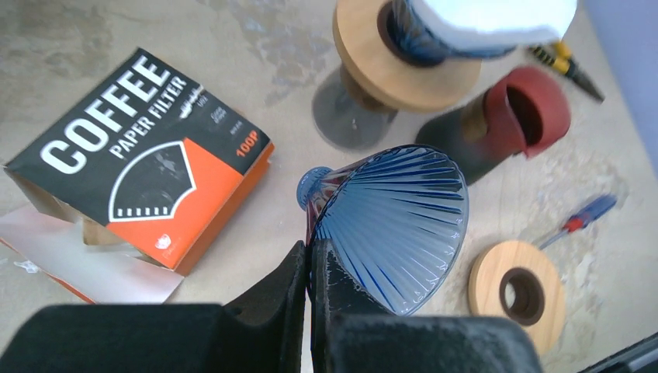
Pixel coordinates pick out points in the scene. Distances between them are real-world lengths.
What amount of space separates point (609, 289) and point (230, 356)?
55.1 cm

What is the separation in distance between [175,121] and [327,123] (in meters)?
0.154

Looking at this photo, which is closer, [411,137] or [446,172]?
[446,172]

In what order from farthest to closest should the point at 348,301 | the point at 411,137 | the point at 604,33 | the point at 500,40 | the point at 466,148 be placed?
the point at 604,33
the point at 411,137
the point at 466,148
the point at 500,40
the point at 348,301

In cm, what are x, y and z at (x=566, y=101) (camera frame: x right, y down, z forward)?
(20.4, -7.7, 29.0)

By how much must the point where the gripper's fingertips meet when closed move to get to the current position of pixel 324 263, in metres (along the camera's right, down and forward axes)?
(0.005, 0.000, -0.040)

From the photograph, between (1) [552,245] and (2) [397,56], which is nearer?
(2) [397,56]

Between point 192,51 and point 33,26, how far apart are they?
0.132 m

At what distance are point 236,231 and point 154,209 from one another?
81 mm

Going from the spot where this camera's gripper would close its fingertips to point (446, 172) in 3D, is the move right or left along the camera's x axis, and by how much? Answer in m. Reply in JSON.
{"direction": "right", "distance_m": 0.065}

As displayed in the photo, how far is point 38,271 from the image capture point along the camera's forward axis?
0.256 metres

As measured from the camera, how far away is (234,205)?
0.279 meters

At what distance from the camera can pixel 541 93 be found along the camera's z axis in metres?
0.297

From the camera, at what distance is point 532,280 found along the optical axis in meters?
0.364

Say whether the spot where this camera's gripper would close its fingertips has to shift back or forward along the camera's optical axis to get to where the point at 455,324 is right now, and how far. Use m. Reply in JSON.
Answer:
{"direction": "back", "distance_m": 0.115}

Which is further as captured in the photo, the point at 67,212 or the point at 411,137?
the point at 411,137

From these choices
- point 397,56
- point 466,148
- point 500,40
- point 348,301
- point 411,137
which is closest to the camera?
point 348,301

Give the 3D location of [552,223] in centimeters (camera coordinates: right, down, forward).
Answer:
(28.2, 4.4, 42.6)

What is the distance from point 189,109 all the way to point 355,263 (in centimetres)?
18.6

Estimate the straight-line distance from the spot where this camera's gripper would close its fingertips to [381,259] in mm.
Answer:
50

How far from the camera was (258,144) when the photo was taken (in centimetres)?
27.9

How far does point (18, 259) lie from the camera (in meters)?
0.254

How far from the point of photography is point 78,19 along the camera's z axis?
0.311m

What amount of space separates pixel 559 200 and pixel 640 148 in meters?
0.214

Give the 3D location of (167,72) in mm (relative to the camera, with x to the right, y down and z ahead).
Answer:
(-135, -94, 267)

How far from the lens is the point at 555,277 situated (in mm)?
375

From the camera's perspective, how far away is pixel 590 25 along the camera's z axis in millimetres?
561
